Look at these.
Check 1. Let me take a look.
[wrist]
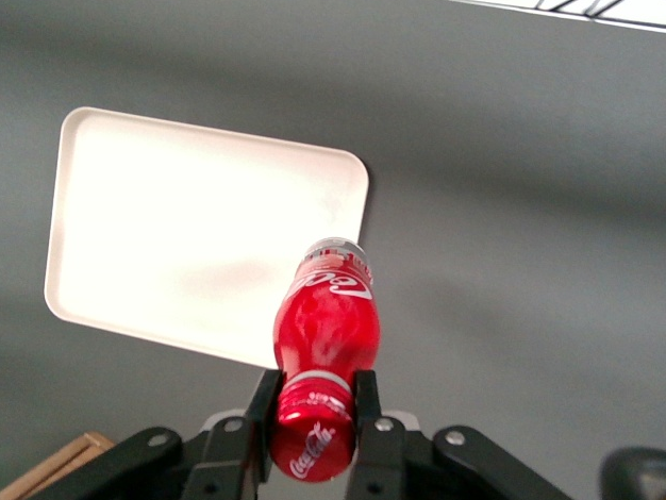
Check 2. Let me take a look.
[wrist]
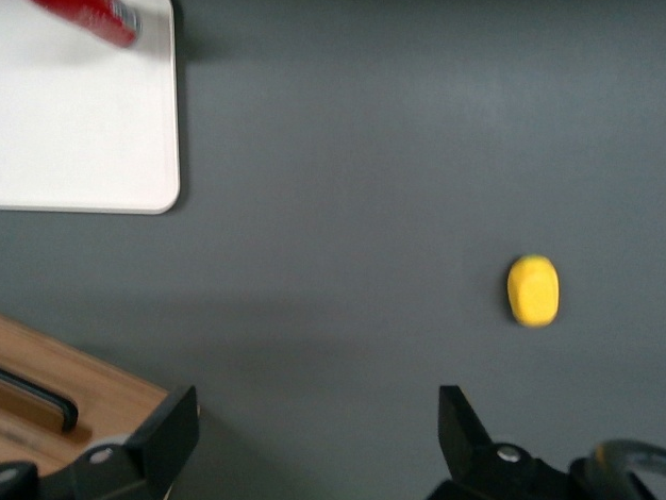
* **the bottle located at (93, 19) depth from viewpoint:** 414 mm
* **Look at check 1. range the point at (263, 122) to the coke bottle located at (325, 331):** 369 mm
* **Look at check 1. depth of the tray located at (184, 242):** 506 mm
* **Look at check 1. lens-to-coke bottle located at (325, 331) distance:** 171 mm
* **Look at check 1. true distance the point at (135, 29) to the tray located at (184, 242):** 259 mm
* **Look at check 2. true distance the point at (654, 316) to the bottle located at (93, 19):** 709 mm
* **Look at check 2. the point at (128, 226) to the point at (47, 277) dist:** 142 mm
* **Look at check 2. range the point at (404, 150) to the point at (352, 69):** 111 mm
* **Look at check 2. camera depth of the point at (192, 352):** 558 mm
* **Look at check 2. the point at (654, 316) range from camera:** 486 mm
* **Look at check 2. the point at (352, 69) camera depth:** 475 mm
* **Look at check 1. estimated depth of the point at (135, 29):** 487 mm
